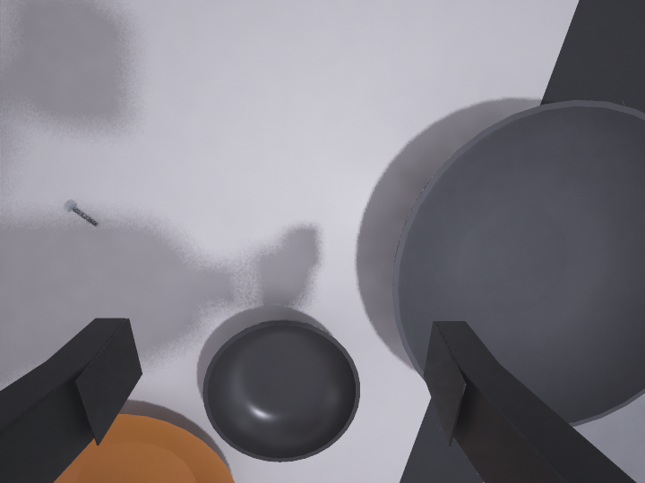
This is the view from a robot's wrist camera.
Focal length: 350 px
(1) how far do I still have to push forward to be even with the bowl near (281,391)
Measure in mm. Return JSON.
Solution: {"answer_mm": 96}
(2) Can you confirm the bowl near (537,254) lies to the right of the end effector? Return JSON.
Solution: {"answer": true}
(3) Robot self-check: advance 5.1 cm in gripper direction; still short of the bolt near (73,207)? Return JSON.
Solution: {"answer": true}
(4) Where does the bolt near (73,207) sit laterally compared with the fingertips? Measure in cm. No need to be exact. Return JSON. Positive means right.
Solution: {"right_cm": -14}
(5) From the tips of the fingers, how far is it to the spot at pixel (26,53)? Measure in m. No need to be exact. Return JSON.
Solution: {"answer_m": 0.23}
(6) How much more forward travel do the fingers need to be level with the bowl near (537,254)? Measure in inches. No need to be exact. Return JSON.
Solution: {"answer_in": 5}
